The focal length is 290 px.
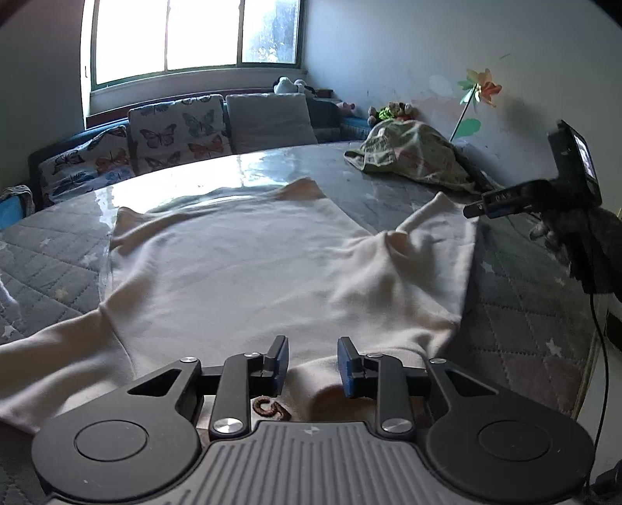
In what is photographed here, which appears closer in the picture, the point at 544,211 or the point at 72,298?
the point at 72,298

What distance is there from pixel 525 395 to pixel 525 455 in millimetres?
170

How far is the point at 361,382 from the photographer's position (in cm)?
9.7

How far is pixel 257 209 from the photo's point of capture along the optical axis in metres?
0.365

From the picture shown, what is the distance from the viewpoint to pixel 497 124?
1.263m

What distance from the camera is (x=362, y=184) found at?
469mm

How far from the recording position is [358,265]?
26.2 cm

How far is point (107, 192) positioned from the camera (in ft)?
1.382

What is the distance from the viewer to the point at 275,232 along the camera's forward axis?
32.0cm

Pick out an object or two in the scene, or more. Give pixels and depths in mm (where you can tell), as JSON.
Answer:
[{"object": "window", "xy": [194, 35]}, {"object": "grey quilted tabletop", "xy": [521, 310], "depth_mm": 235}, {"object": "paper pinwheel", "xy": [482, 85], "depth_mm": 1164}, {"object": "small dark label", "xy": [269, 409]}, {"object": "cream shirt", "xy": [241, 264], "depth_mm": 266}]

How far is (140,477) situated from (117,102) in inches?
104.75

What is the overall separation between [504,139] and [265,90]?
6.437 ft

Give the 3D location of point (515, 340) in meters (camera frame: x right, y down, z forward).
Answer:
(0.176, 0.059, 0.204)

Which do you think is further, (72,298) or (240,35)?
(240,35)

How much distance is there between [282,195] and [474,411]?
37.9cm

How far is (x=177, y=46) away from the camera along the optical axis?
175.8 centimetres

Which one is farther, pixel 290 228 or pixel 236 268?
pixel 290 228

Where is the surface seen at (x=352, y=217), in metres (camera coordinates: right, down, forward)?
(0.048, -0.070, 0.361)
